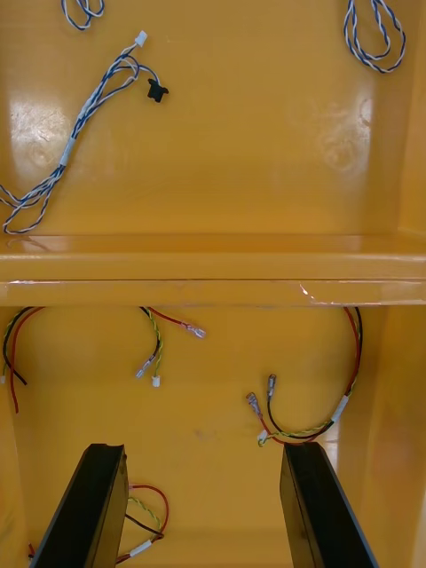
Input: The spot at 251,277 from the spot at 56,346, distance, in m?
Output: 0.169 meters
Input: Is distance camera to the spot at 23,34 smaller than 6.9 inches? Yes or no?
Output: No
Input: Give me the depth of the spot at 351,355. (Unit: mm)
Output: 279 millimeters
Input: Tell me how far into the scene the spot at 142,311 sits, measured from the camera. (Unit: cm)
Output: 26.8 centimeters
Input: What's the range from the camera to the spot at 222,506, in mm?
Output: 309 millimeters
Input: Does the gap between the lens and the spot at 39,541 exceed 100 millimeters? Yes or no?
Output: Yes
